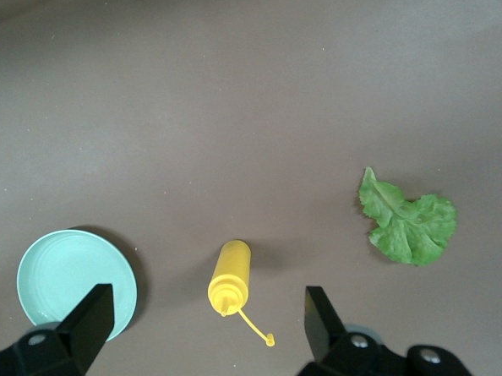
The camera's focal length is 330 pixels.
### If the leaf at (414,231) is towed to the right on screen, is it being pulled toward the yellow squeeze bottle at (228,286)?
No.

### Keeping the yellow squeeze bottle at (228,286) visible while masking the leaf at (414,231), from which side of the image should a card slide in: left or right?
Right.

